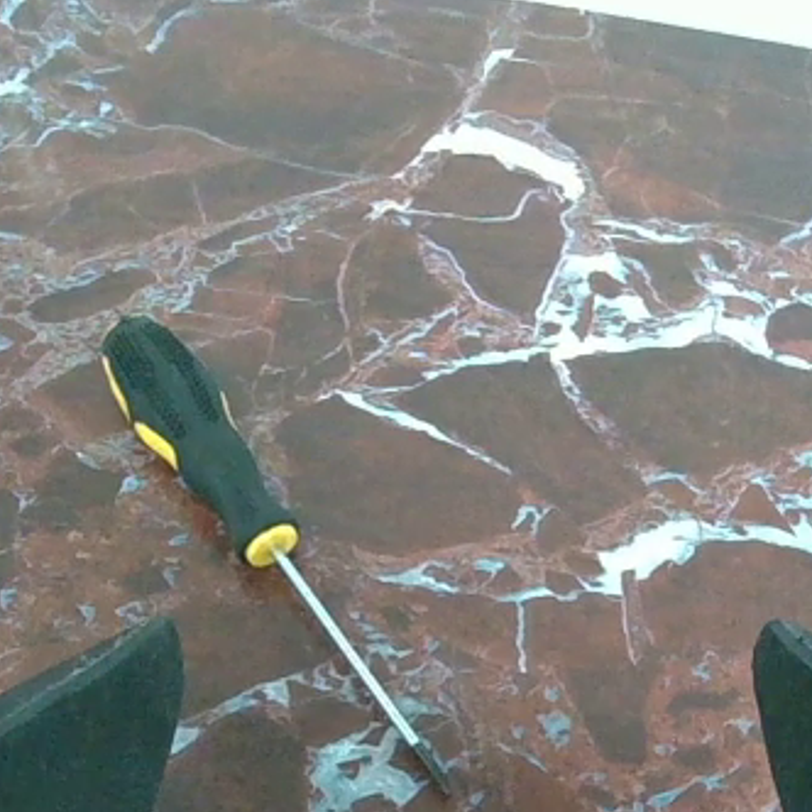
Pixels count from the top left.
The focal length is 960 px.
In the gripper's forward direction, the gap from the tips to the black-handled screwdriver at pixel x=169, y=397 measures 10.4cm.
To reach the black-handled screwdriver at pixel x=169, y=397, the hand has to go left.
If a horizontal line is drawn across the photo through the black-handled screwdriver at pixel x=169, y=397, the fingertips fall below it.
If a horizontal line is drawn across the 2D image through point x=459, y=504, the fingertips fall below it.
